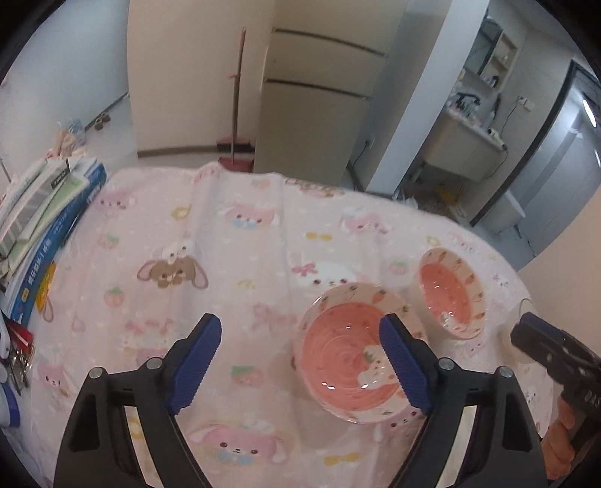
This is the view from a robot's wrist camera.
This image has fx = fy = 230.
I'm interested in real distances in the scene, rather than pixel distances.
Q1. how far is it the spot at pixel (390, 373) to the spot at pixel (198, 415)
A rough figure will do.
A1. It comes to 0.19 meters.

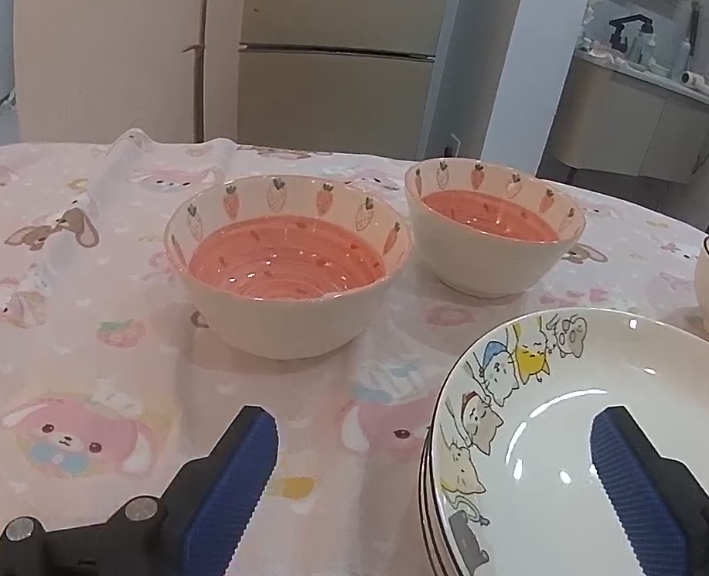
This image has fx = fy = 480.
Q2. how far is it the spot at pixel (682, 11) to the spot at pixel (641, 58)
A rough figure will do.
A2. It comes to 0.39 meters.

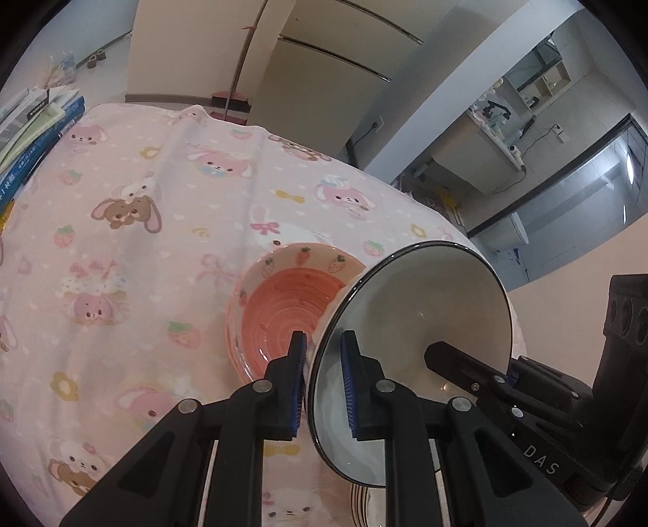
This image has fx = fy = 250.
Q3. how far is it the spot at pixel (273, 414) to the spot at pixel (439, 103)
A rough figure will do.
A3. It comes to 1.43 meters.

